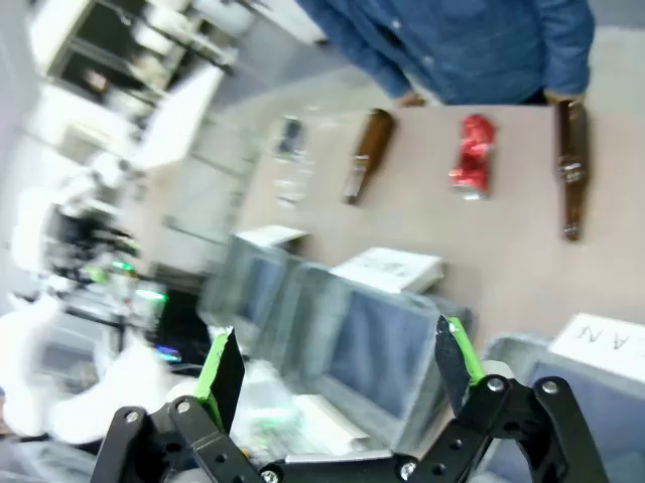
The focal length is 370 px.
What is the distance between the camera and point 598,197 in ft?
1.113

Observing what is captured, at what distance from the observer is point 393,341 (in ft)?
1.659

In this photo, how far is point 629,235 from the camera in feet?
0.986

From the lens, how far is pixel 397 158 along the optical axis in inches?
23.77

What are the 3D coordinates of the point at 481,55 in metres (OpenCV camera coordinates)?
(0.246, -0.288, 0.451)

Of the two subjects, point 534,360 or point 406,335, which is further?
point 406,335

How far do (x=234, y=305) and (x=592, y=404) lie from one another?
69.3cm

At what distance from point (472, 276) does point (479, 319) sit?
2.27 inches

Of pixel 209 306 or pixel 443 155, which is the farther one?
pixel 209 306

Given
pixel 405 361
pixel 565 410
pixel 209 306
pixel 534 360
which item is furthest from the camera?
pixel 209 306

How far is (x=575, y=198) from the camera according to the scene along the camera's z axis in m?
0.350

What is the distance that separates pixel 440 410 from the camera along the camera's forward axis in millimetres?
414

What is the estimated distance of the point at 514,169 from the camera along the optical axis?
43.5 cm

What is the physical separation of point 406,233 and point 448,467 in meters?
0.504

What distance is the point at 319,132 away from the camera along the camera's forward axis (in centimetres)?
80.2

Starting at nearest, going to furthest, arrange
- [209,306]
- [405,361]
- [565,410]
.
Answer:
[565,410] < [405,361] < [209,306]

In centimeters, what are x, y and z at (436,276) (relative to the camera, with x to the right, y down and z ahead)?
(16.3, 3.3, 47.1)

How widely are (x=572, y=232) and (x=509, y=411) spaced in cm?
36.2

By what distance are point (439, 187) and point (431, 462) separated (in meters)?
0.502

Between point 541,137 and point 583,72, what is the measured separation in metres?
0.125

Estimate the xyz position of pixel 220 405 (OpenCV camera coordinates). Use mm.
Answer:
(-33, 53, 117)

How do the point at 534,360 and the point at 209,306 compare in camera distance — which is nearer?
the point at 534,360

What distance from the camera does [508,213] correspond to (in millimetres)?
428
